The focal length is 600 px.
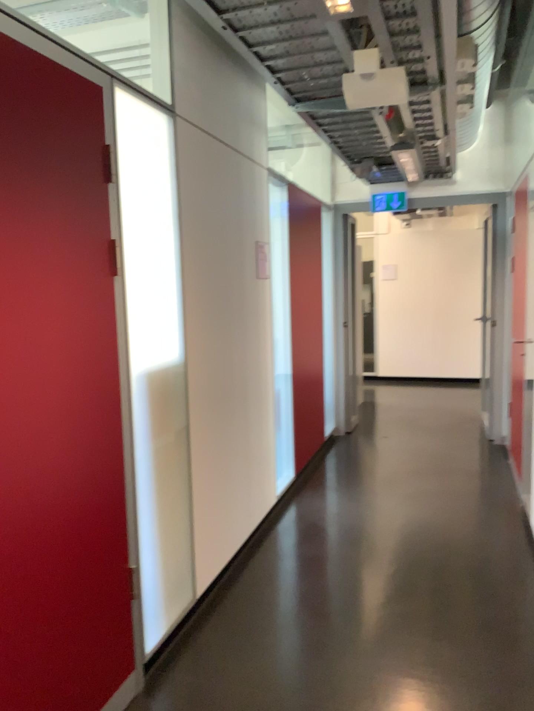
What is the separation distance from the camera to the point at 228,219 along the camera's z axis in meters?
2.99

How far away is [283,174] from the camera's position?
14.1 feet

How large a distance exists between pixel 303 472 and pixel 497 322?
6.67 ft

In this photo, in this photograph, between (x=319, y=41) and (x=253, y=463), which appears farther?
(x=253, y=463)

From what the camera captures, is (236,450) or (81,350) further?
(236,450)

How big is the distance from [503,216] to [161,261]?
10.8 ft

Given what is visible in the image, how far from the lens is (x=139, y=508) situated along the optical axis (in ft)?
7.11

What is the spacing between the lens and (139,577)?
85.3 inches

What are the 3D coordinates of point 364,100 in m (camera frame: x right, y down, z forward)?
(0.41, -1.09, 2.56)

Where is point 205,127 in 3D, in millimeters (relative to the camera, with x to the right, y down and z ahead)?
(-283, -1025, 2715)

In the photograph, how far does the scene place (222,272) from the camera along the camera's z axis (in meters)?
2.93

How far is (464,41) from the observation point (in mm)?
2387

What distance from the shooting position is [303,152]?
4645 mm

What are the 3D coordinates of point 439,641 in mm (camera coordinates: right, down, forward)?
(688, 1158, 2402)

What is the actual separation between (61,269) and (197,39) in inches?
58.6

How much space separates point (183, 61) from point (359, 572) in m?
2.50

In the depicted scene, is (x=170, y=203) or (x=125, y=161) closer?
(x=125, y=161)

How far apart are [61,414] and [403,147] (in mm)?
2926

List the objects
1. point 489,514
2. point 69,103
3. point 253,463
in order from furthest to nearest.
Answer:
1. point 489,514
2. point 253,463
3. point 69,103

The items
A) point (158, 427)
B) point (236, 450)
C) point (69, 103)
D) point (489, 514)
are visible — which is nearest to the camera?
point (69, 103)

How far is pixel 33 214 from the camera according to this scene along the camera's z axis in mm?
1604

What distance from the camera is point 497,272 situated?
4.82 metres

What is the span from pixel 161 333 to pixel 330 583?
4.89 ft
